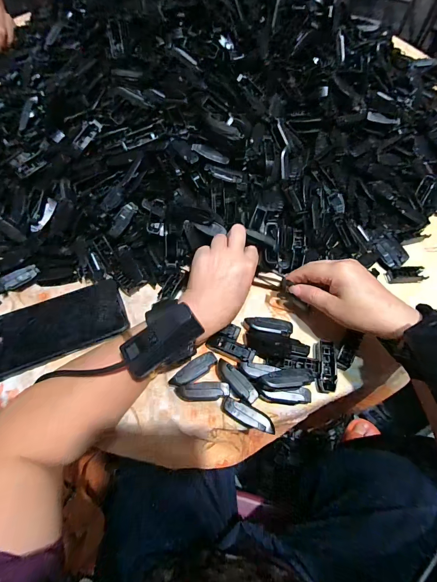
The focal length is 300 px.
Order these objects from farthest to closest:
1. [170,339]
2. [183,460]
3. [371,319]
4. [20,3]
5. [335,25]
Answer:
[20,3] → [335,25] → [183,460] → [371,319] → [170,339]

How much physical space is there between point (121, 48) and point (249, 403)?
482 millimetres

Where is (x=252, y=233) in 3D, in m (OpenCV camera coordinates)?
(0.042, -0.071, 0.374)

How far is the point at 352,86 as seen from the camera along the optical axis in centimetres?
43.9

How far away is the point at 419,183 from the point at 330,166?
139 millimetres

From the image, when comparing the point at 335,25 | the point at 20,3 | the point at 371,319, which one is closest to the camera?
the point at 371,319

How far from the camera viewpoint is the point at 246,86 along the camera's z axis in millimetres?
411

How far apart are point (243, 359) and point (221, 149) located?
9.94 inches

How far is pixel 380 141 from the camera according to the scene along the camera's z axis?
44.6 centimetres

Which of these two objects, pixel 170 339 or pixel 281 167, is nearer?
pixel 170 339

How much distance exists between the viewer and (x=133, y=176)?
1.236 ft

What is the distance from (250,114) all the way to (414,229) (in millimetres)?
279

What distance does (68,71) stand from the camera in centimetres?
40.3

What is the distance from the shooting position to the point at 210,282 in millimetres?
314

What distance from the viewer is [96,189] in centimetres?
38.2

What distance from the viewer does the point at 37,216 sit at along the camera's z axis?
0.383 m

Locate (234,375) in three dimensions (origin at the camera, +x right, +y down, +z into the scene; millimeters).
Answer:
(17, 90, 321)

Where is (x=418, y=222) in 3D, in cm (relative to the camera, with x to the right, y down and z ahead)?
(28.1, -9.6, 42.5)

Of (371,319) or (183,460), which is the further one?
(183,460)

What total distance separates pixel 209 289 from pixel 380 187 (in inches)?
12.15

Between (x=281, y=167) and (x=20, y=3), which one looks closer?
(x=281, y=167)

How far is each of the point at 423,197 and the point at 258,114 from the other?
269 millimetres

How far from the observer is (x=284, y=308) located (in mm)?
378
